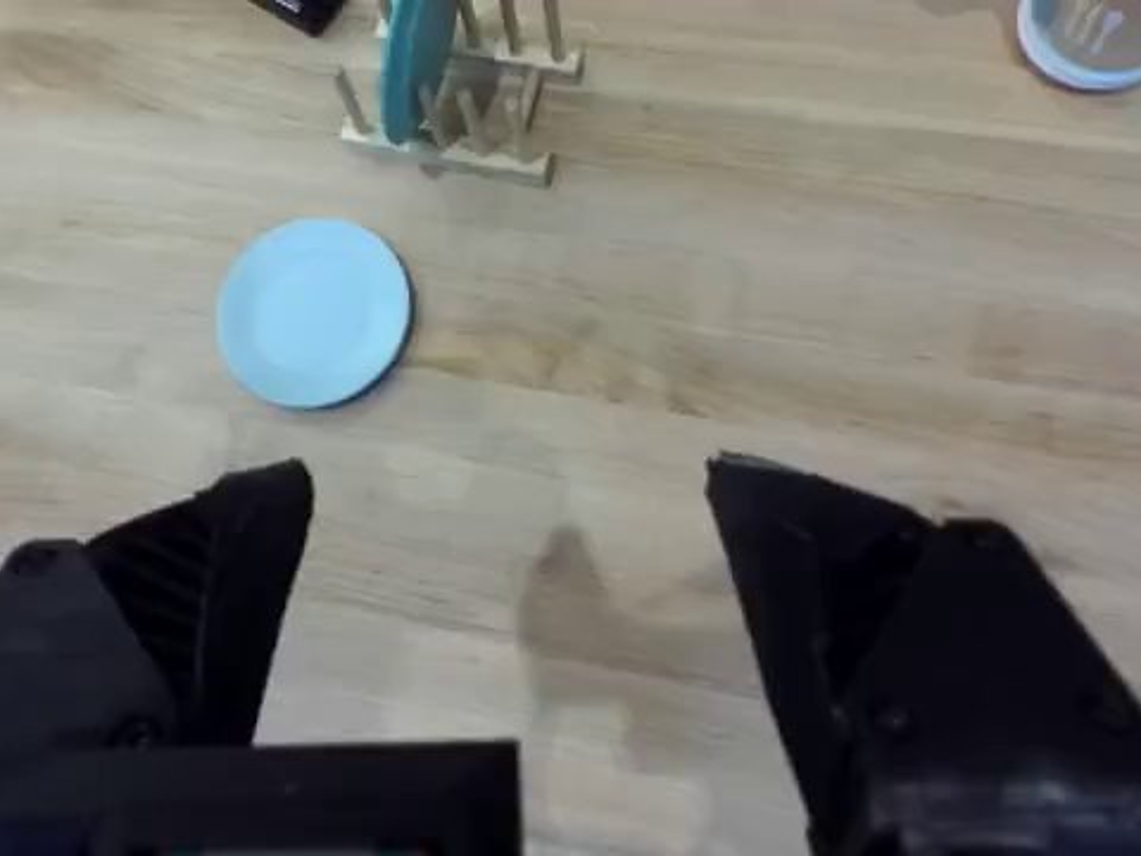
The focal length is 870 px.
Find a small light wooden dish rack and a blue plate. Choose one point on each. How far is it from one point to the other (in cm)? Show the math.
Small light wooden dish rack: pixel (464, 143), depth ~ 50.3 cm
Blue plate: pixel (317, 286), depth ~ 50.7 cm
Gap across the image ~ 11.9 cm
Depth gap = 50.7 - 50.3 = 0.4 cm
Distance = sqrt(gap across the image**2 + depth gap**2) = sqrt(11.9**2 + 0.4**2) = 11.9 cm
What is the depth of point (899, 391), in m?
0.453
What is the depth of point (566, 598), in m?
0.454
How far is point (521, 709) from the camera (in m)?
0.445
